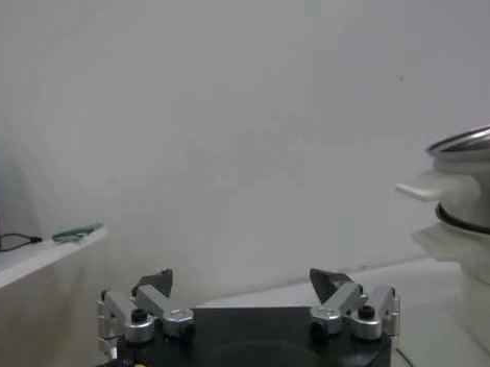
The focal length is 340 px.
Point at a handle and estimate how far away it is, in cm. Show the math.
Pixel: (448, 188)
Edges: (407, 183), (479, 193)
Apparent size = sqrt((479 - 407)^2 + (193 - 183)^2) = 73 px
Actual size ≈ 6.7 cm
Depth = focal length * actual size / apparent size = 340 * 6.7 / 73 = 31.2 cm
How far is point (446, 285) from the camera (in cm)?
50.7
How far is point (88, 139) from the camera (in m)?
0.726
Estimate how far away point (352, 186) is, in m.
0.631
